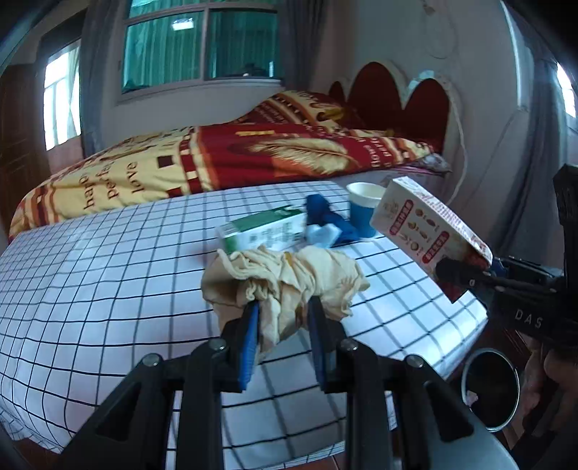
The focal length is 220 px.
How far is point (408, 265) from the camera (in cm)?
30.3
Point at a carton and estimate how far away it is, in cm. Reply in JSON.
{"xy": [412, 217], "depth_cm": 15.6}
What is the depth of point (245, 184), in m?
0.561
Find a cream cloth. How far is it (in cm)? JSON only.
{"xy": [284, 281], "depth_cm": 11.9}
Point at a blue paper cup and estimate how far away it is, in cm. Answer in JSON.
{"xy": [362, 208], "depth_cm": 31.8}
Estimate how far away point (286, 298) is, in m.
0.119
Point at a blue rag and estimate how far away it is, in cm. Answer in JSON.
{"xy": [320, 214], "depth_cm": 36.0}
